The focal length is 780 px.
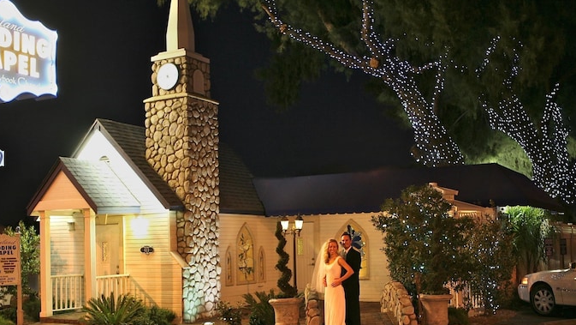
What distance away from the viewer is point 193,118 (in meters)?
18.7

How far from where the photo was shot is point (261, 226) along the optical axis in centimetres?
2264

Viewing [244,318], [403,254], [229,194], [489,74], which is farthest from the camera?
[489,74]

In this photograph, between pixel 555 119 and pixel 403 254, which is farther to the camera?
pixel 555 119

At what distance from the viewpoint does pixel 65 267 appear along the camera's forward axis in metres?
19.8

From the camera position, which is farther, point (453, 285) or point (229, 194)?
point (229, 194)

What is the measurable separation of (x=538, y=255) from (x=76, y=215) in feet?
41.3

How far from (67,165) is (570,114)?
81.8ft

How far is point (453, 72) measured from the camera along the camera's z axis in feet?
97.1

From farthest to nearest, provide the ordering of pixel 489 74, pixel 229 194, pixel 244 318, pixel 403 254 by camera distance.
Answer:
pixel 489 74 → pixel 229 194 → pixel 244 318 → pixel 403 254

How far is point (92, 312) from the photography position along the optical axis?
53.5 ft

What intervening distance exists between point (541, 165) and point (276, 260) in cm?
1446

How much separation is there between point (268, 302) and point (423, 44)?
1634cm

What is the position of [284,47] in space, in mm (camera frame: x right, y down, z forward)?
(-160, -5315, 35923)

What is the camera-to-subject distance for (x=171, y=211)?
718 inches

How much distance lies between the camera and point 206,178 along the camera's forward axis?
1913 cm

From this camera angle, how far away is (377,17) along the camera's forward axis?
102 feet

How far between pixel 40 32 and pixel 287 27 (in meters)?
15.6

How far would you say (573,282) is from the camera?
666 inches

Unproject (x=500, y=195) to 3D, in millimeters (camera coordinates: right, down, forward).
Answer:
(5807, 913, 21325)

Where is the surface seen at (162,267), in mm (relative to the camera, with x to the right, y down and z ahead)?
(-2949, 2467, 18132)

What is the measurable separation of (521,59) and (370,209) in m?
9.03

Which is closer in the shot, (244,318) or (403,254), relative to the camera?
(403,254)
